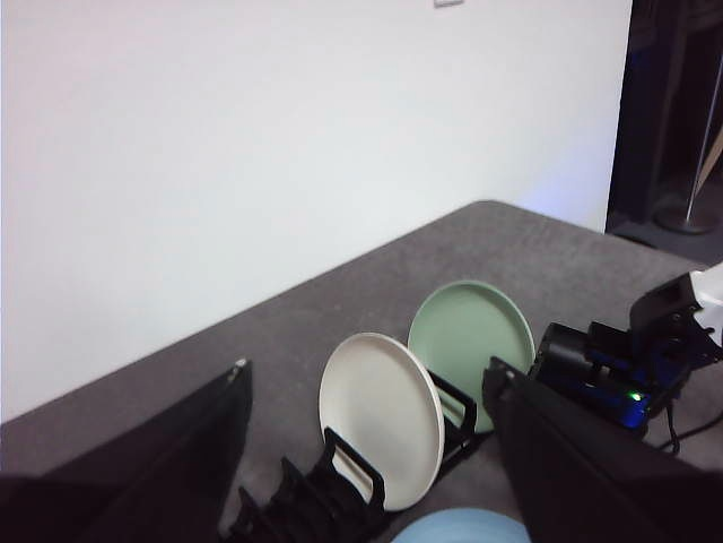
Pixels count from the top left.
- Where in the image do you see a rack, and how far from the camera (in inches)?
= (340, 498), 24 in
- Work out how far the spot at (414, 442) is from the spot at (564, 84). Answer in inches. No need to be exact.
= 44
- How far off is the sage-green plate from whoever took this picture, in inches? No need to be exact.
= 28
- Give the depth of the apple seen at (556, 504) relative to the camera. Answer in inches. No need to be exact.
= Not in frame.
